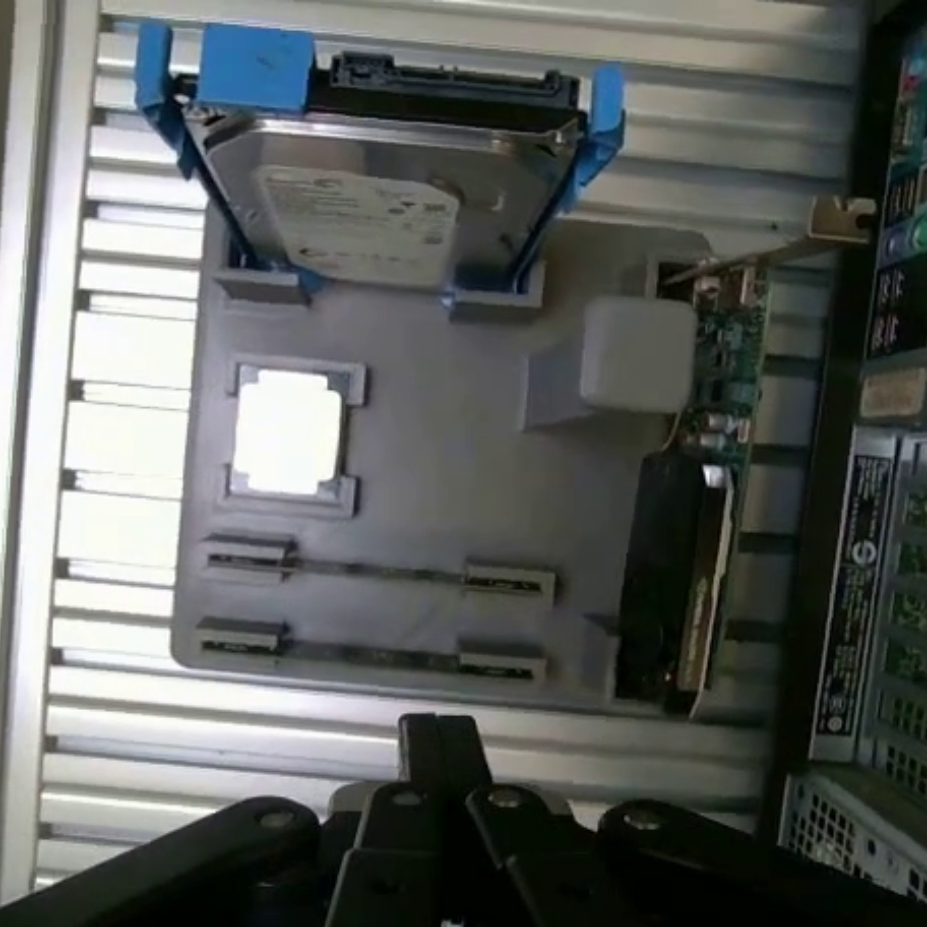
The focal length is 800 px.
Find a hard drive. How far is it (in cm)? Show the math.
Pixel: (371, 171)
Edges: (166, 141), (581, 187)
Apparent size = √((581 - 166)² + (187 - 141)²) = 418 px
Actual size ≈ 11.1 cm
Depth = focal length · actual size / apparent size = 800 · 11.1 / 418 = 21.2 cm
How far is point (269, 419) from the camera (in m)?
0.33
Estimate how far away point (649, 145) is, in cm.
34.7
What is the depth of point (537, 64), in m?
0.35
